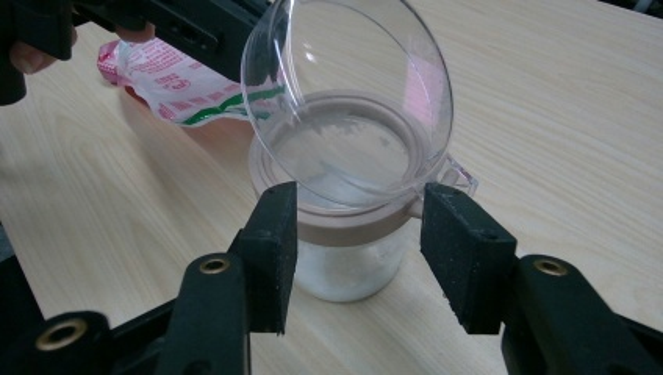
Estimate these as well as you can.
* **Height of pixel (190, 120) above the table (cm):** 5.5
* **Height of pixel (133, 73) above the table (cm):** 4.0
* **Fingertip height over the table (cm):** 10.8
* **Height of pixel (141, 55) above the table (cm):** 4.1
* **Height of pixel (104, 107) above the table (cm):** 0.0
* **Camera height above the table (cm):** 20.2
